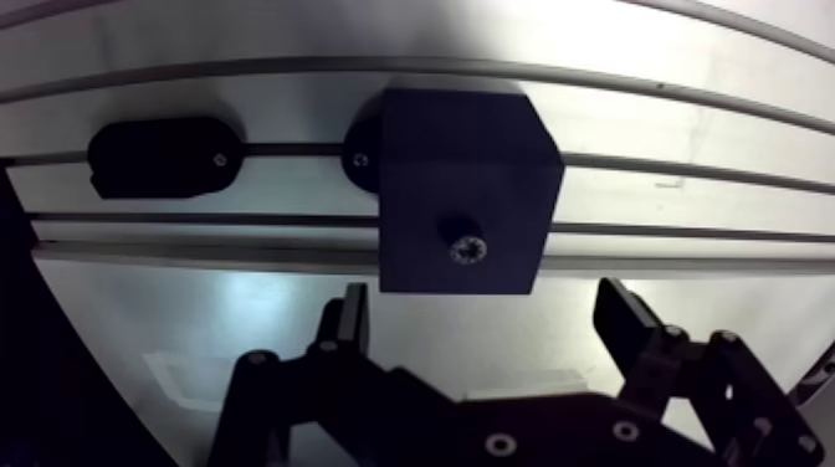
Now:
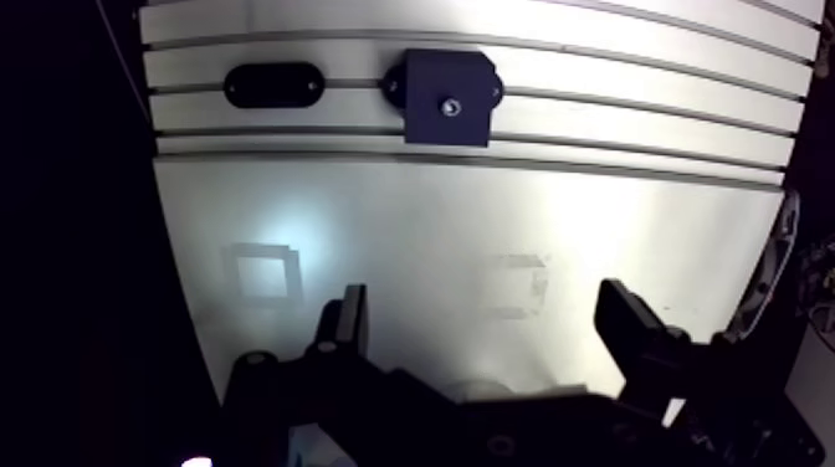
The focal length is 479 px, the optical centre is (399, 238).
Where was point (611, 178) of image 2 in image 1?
[694, 277]
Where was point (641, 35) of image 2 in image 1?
[778, 74]
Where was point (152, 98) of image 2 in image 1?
[9, 171]
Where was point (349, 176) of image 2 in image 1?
[300, 287]
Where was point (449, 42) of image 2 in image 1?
[463, 76]
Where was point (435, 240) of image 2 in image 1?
[433, 358]
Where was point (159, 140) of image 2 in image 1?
[35, 225]
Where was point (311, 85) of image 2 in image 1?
[218, 159]
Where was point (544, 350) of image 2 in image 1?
hidden
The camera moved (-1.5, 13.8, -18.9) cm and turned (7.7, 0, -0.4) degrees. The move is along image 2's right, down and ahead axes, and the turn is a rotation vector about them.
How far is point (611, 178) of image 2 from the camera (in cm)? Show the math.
In image 1: (694, 277)
Lens distortion: too large to triangulate
Depth by eye ≈ 48.9 cm
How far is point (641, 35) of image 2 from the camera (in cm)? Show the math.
In image 1: (778, 74)
Lens distortion: too large to triangulate
Depth by eye ≈ 41.3 cm
